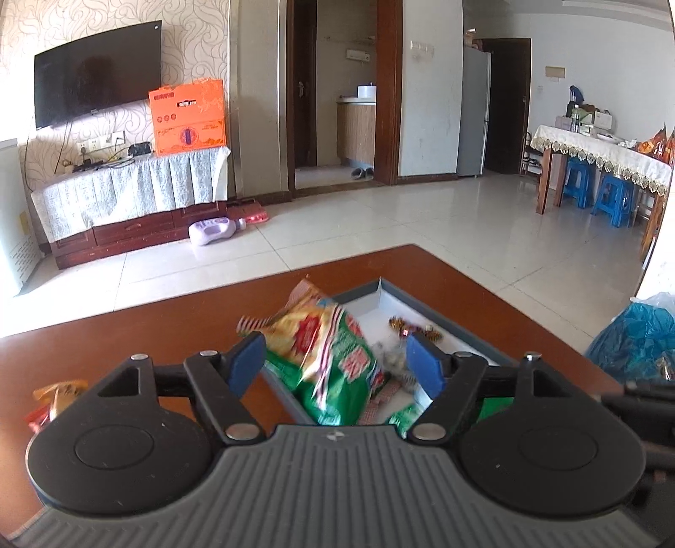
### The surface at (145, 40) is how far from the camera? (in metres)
The z-distance from the camera to the surface at (145, 40) is 1.318 m.

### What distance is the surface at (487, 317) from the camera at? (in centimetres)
The distance from the camera to the surface at (487, 317) is 37.2 cm.

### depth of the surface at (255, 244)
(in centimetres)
The estimated depth of the surface at (255, 244) from the camera is 165.2 cm.

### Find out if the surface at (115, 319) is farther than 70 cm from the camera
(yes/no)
no

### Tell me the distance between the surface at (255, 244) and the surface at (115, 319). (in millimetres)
The 3D distance between the surface at (255, 244) and the surface at (115, 319) comes to 1324 mm.

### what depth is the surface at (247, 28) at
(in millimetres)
The distance from the camera to the surface at (247, 28) is 1626 mm.

